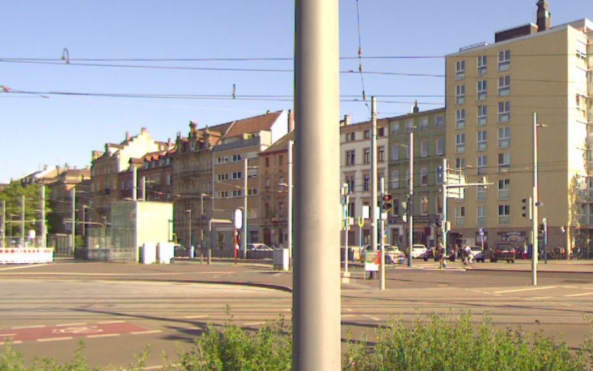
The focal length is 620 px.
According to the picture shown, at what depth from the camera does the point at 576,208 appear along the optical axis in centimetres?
6129

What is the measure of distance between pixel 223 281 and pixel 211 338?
13629 millimetres

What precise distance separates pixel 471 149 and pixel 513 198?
765 cm

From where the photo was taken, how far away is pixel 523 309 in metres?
12.9

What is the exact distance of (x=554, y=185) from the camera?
6027cm

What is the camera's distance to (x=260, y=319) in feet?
17.1

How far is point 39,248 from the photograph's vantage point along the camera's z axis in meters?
50.2

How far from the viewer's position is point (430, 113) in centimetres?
7366

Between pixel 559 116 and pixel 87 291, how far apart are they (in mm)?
53371

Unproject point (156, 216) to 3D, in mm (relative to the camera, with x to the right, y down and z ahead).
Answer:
(-9723, 2196, 46697)

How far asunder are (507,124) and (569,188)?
9.66 m

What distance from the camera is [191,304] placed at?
14.9m

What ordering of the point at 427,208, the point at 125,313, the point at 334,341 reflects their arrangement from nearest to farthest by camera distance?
the point at 334,341 → the point at 125,313 → the point at 427,208

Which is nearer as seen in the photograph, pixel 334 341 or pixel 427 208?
pixel 334 341

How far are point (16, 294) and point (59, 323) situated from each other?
291 inches

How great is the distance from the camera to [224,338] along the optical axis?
9.80 metres

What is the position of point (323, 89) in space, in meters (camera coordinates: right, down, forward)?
(0.17, -0.53, 3.64)

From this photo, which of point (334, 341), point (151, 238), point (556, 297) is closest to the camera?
point (334, 341)

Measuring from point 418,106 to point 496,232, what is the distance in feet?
59.7

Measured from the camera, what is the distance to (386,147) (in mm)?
78957

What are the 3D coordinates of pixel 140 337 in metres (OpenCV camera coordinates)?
(-2.36, 2.27, 10.10)

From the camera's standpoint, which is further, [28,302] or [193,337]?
[28,302]

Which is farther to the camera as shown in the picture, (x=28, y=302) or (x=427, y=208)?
(x=427, y=208)
